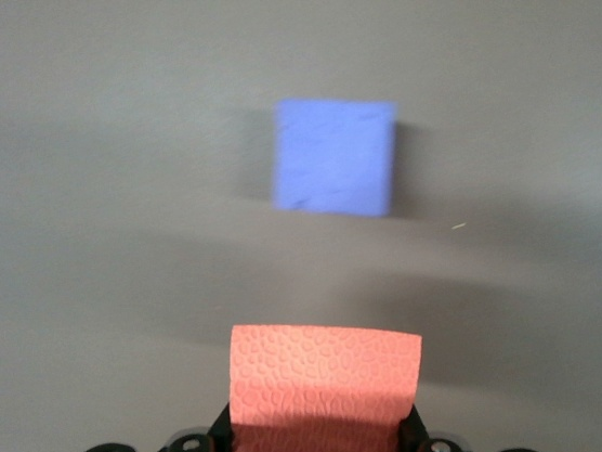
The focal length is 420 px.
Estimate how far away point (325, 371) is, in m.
0.130
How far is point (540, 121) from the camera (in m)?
0.265
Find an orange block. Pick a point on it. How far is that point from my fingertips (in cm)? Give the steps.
Where the fingertips would meet: pixel (323, 423), depth ≈ 16.4 cm
Orange block: pixel (321, 398), depth ≈ 12.8 cm
Forward = object depth − fingertip depth = 12.8 − 16.4 = -3.6 cm
Right of the fingertips ≈ 0.1 cm
Down from the fingertips ≈ -2.1 cm
Total distance = √(forward² + right² + down²) = √((-3.6)² + 0.1² + (-2.1)²) = 4.2 cm
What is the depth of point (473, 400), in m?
0.311
